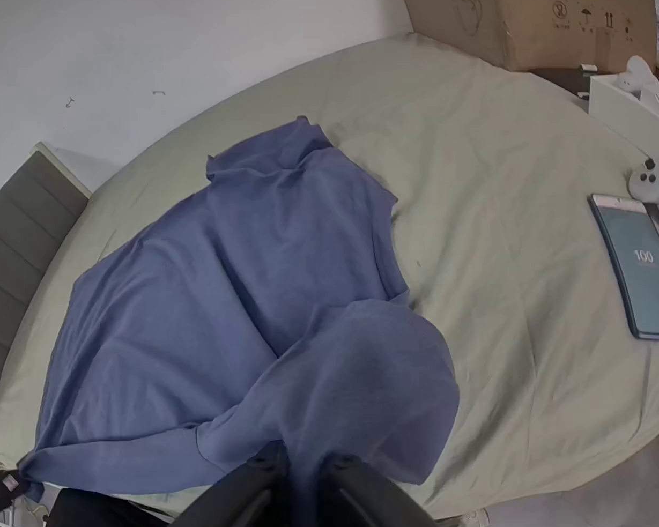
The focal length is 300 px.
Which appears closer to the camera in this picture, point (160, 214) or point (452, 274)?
point (452, 274)

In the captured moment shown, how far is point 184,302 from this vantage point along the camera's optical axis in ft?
1.03

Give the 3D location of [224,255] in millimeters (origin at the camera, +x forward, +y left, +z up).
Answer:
(329, 117, 11)

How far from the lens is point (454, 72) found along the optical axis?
51.4 centimetres

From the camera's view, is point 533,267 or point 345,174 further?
point 345,174

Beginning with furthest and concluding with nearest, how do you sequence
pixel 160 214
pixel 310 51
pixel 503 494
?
pixel 310 51 → pixel 160 214 → pixel 503 494

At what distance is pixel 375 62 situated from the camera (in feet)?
2.22

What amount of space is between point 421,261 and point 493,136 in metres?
0.23

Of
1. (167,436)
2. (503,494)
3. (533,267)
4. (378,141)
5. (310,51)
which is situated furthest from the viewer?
(310,51)

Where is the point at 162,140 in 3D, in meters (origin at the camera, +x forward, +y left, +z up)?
(0.996, 0.612, 0.494)

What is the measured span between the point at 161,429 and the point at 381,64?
2.702 feet

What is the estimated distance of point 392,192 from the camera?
0.32m

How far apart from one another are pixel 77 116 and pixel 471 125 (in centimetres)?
136.8

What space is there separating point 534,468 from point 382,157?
13.99 inches

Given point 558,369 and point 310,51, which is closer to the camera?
point 558,369

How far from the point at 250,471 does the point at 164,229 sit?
0.45 m

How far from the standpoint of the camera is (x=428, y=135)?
37.7cm

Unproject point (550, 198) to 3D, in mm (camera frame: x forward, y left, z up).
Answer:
(255, -222, 74)

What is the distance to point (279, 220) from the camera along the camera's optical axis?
0.34 meters

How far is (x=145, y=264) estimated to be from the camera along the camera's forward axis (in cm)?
40.8

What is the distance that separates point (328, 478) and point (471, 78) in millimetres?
638

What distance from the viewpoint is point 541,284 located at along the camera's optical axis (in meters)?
0.21

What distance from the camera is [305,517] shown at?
0.256 feet
